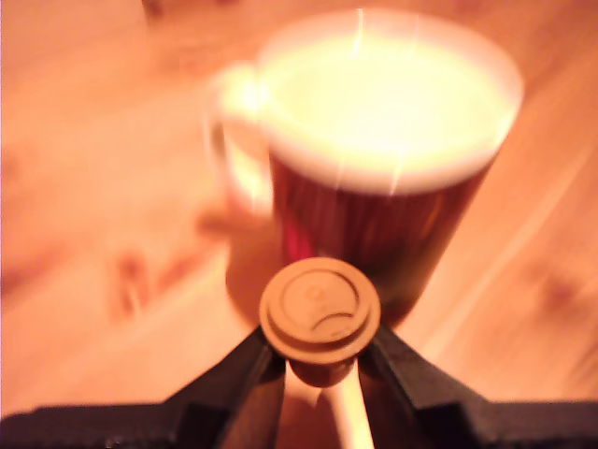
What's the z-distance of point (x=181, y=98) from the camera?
Approx. 279 millimetres
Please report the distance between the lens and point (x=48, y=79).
Approx. 296 millimetres
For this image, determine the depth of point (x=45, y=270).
Approx. 186 millimetres
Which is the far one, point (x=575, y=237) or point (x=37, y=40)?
Point (x=37, y=40)
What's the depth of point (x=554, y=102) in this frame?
Approx. 274 millimetres
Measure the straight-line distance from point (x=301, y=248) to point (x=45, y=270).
Approx. 118 millimetres
